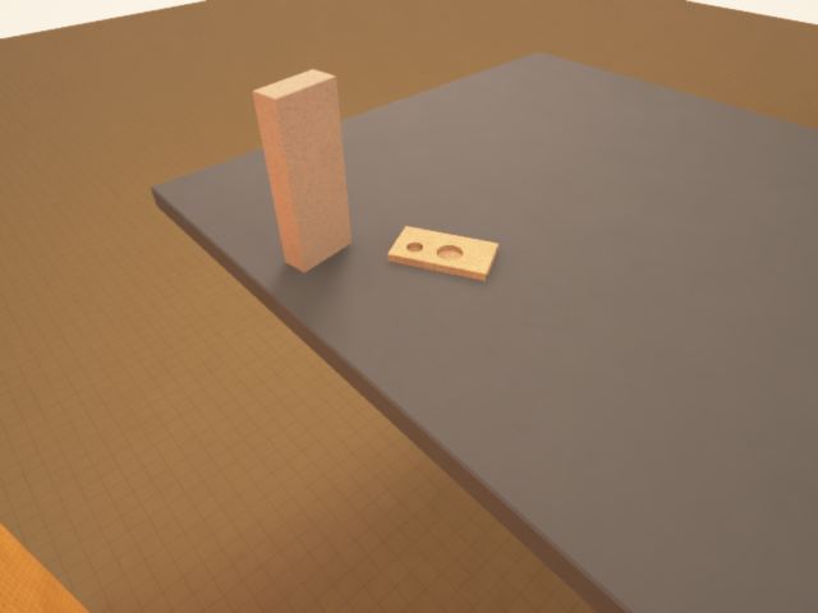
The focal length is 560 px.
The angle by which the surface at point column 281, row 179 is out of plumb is 1°.
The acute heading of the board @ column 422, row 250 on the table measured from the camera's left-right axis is 20°.
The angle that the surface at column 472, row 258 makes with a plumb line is 90°.
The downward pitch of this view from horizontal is 41°.
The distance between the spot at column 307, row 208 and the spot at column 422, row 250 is 12 cm.
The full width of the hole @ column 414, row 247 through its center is 2 cm.
